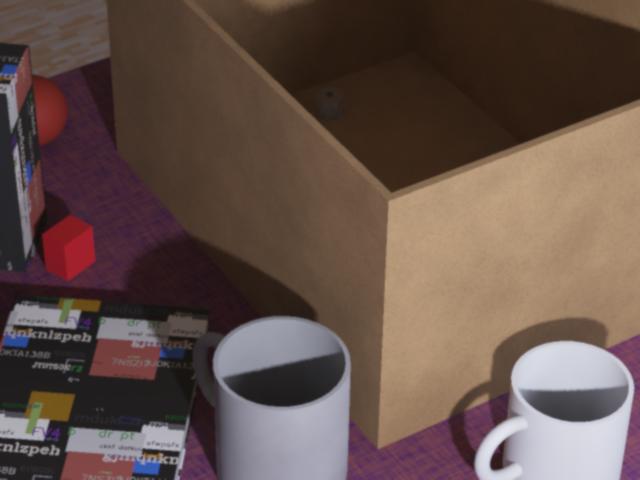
The photo places the block at pixel <68, 247> at a depth of 1.44 m.
The mug at pixel <567, 397> lies at roughly 1.33 m from the camera.
The direct distance between the block at pixel <68, 247> and the mug at pixel <567, 397> works out to 0.39 m.
Judging by eye, the point at <538, 32> is 1.52 m from the camera.
